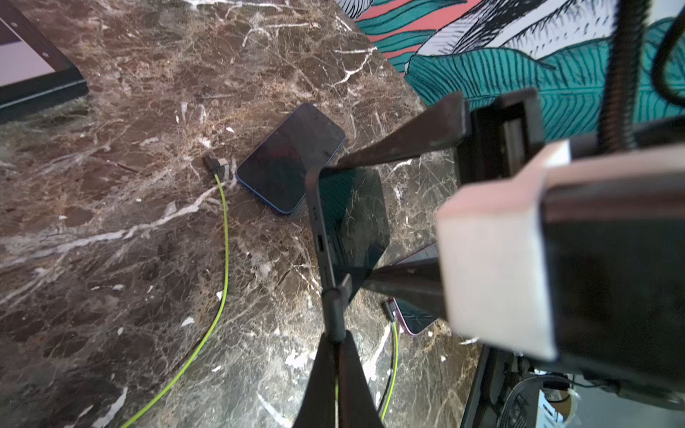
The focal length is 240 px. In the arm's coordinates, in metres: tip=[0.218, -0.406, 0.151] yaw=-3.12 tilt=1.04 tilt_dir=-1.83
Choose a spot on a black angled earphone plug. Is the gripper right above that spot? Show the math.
Black angled earphone plug: at (336, 311)
Where the gripper would land: (268, 347)
Gap right in the picture ≈ -0.010 m, after correcting for the viewing angle (in raw pixels, the point is right of the landing spot)
Gap up in the picture ≈ 0.008 m
Picture right, in the arm's axes = (cos(yaw), sin(yaw)) = (cos(-3.12), sin(-3.12)) = (-1.000, -0.022)
Picture up, in the arm's axes = (-sin(yaw), cos(yaw)) = (0.022, -1.000)
Move = gap right * picture right + gap up * picture up = -0.010 * (-1.000, -0.022) + 0.008 * (0.022, -1.000) = (0.010, -0.008) m
Target = tip + move = (0.218, -0.406) + (0.010, -0.008) = (0.228, -0.414) m
Length of the move = sqrt(0.010^2 + (-0.008)^2) = 0.013 m
Lined up (within 0.02 m)? 0.013 < 0.02, so yes
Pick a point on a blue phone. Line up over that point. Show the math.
Blue phone: at (293, 159)
Where the gripper would land: (268, 347)
Gap right in the picture ≈ 0.002 m
Gap up in the picture ≈ 0.176 m
Picture right, in the arm's axes = (cos(yaw), sin(yaw)) = (cos(-3.12), sin(-3.12)) = (-1.000, -0.022)
Picture up, in the arm's axes = (-sin(yaw), cos(yaw)) = (0.022, -1.000)
Move = gap right * picture right + gap up * picture up = 0.002 * (-1.000, -0.022) + 0.176 * (0.022, -1.000) = (0.002, -0.176) m
Target = tip + move = (0.218, -0.406) + (0.002, -0.176) = (0.220, -0.582) m
Length of the move = sqrt(0.002^2 + (-0.176)^2) = 0.176 m
Lined up before the move (within 0.02 m)? 0.176 >= 0.02, so no
